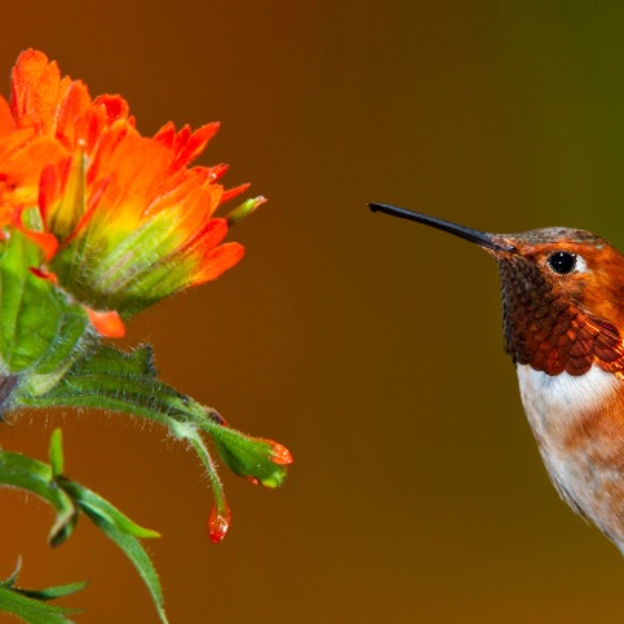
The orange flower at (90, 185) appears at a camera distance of 18.9 centimetres.
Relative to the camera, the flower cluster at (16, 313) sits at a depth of 18.8 centimetres.
